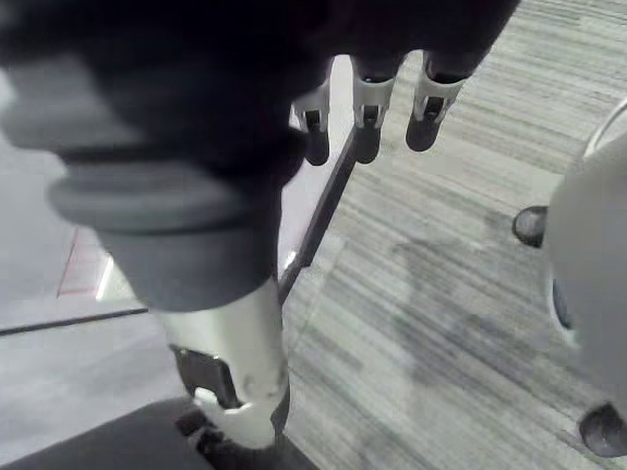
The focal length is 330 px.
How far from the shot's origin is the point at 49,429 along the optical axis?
39.1 centimetres

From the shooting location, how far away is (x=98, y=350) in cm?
40.1

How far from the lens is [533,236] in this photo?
1.705 feet

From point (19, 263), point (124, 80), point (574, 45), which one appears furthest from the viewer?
point (574, 45)

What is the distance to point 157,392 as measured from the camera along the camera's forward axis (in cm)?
52.6

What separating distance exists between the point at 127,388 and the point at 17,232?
288 millimetres

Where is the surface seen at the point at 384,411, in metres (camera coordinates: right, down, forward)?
(0.133, 0.331, 0.614)

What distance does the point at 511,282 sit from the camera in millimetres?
533

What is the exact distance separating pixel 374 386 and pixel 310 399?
0.493ft

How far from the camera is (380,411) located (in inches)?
24.34

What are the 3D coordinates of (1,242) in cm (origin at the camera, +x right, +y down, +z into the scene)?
(-26.4, 0.6, 27.6)

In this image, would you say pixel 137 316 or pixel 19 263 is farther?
pixel 137 316

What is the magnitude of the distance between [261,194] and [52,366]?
1.447 ft

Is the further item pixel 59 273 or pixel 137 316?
pixel 137 316

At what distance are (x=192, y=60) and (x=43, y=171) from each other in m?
0.322

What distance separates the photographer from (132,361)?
454 millimetres

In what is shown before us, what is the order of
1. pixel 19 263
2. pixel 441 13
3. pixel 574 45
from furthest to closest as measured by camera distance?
pixel 574 45 > pixel 19 263 > pixel 441 13

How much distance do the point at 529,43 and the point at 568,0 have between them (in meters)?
0.083

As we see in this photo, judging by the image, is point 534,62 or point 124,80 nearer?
point 124,80

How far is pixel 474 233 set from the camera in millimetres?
567

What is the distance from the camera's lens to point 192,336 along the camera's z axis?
2.40 inches

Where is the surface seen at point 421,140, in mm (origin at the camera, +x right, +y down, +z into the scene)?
(57, -50, 174)

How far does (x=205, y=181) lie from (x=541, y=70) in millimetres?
678
